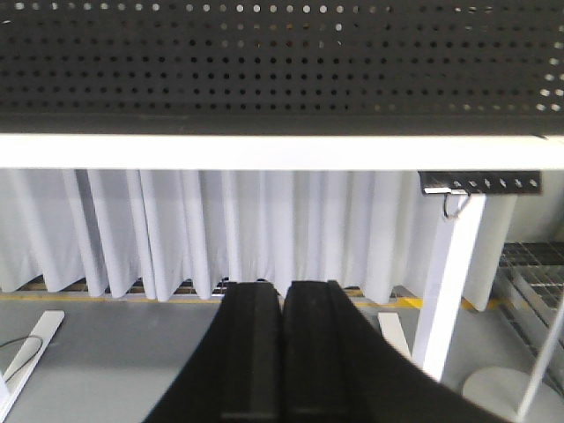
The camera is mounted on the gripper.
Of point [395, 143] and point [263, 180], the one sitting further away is point [263, 180].
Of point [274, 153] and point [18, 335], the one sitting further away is point [18, 335].
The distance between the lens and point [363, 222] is 1.39 metres.
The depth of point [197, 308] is 1.47 metres.
